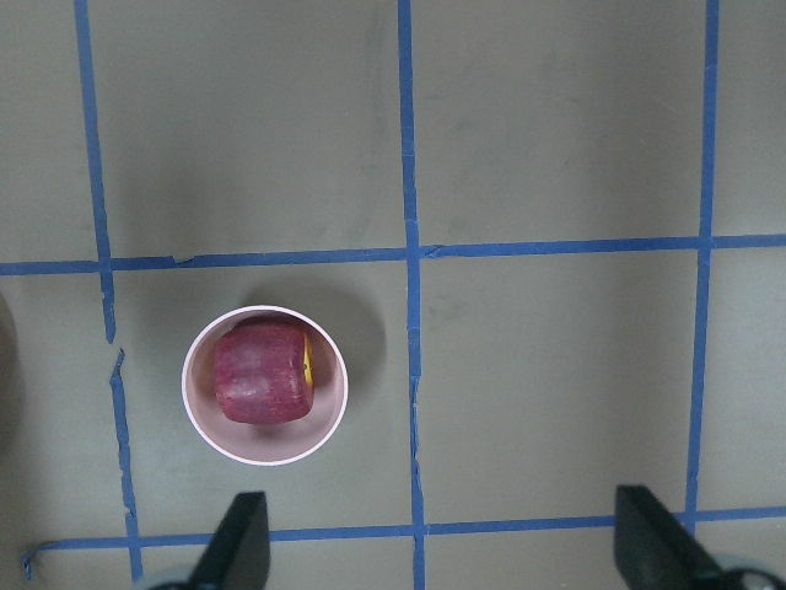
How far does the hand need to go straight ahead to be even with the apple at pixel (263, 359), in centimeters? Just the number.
24
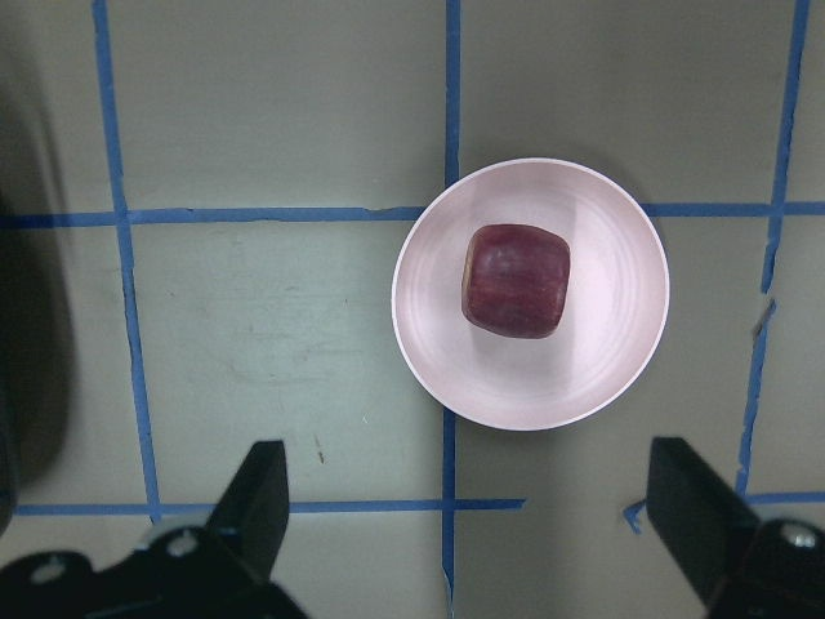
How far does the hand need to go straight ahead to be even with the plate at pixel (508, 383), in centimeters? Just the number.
29
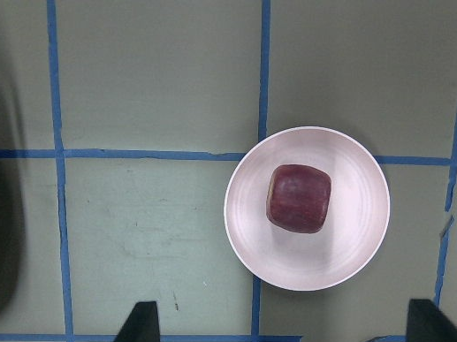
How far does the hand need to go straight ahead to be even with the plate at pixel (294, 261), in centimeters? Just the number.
34
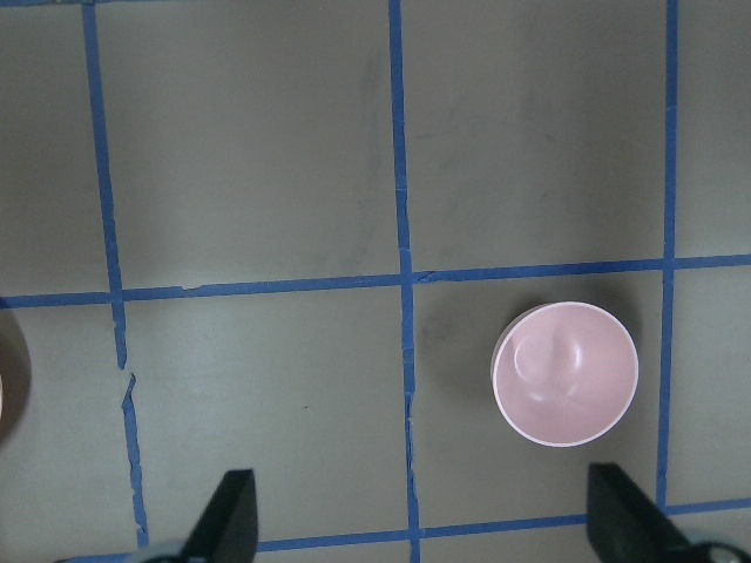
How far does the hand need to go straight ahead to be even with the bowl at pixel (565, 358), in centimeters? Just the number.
32
